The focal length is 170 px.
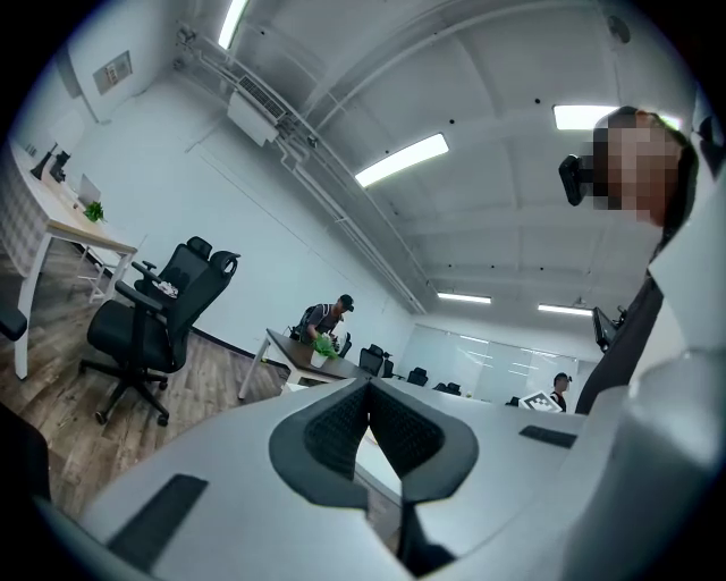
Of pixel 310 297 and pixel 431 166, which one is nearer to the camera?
pixel 431 166

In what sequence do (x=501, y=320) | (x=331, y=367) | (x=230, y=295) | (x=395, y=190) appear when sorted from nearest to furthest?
(x=331, y=367)
(x=230, y=295)
(x=395, y=190)
(x=501, y=320)

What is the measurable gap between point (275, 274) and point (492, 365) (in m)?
5.071

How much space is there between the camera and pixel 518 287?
3424 millimetres

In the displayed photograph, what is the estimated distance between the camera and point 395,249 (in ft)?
14.305

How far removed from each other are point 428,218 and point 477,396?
4.236 meters

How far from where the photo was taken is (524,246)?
2.614 metres

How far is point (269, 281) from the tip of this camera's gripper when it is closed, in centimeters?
300.0

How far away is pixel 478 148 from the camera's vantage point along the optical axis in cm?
169.7

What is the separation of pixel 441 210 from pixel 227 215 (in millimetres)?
3748

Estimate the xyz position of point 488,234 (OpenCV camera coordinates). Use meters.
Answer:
(2.411, -1.156, 2.905)

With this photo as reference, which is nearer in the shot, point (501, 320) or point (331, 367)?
point (331, 367)

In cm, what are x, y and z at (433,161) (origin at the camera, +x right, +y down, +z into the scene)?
(105.3, -206.9, 222.4)

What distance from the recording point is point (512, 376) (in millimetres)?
2981

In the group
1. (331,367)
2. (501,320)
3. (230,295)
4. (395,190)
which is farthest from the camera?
(501,320)

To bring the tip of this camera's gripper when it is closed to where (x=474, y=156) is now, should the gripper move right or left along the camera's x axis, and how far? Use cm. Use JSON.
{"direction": "right", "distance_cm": 153.1}

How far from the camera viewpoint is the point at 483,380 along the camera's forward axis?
334.6 centimetres

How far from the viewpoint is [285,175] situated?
8.433 ft

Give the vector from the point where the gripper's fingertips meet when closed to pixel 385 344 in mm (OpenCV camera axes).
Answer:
(506, 1456, 4688)

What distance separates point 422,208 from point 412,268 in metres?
1.849

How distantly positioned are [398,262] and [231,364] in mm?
4174

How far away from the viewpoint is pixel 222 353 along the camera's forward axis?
193.8cm

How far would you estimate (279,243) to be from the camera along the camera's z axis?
2683 millimetres

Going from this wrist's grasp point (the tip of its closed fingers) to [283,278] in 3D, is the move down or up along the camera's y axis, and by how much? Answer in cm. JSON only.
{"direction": "up", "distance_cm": 28.9}

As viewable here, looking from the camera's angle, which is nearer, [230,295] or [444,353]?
[230,295]

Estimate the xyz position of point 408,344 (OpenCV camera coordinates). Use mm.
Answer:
(1310, 1648, 5180)

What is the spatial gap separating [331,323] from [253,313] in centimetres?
138.8
